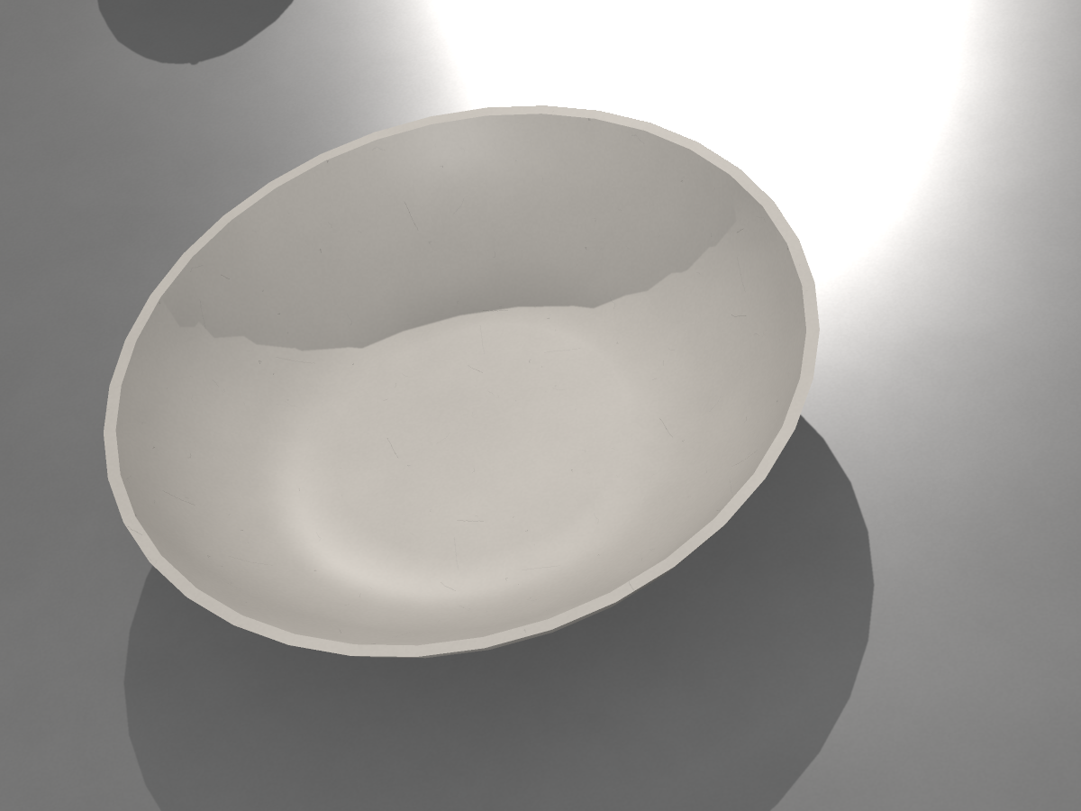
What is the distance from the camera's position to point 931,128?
2.301ft

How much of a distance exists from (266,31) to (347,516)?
18.9cm

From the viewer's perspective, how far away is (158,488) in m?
0.64

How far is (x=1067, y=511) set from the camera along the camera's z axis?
0.61 metres

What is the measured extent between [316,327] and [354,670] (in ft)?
0.33

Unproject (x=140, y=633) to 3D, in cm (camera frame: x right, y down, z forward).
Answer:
(-9.4, 5.3, 64.5)

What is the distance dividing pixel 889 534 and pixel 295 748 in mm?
141

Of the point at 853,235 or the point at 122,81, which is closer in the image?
the point at 853,235

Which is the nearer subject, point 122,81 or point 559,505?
point 559,505

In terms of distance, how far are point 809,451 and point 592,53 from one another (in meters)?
0.16

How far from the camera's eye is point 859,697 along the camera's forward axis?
0.59 meters

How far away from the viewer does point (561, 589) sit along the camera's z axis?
61.6 centimetres

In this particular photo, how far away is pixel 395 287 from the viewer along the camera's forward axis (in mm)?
692

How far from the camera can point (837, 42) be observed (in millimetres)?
730

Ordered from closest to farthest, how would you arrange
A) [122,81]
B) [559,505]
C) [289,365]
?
[559,505] < [289,365] < [122,81]

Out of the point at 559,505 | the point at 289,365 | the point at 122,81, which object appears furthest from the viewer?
the point at 122,81

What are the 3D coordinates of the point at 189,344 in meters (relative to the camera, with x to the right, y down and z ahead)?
(-0.086, -0.015, 0.672)

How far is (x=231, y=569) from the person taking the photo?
0.63m

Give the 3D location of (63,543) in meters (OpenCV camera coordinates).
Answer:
(-0.116, 0.034, 0.668)

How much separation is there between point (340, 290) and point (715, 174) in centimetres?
10.0

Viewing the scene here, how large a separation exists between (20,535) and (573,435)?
13.8 cm

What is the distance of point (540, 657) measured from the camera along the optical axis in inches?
24.26

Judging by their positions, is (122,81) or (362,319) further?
(122,81)
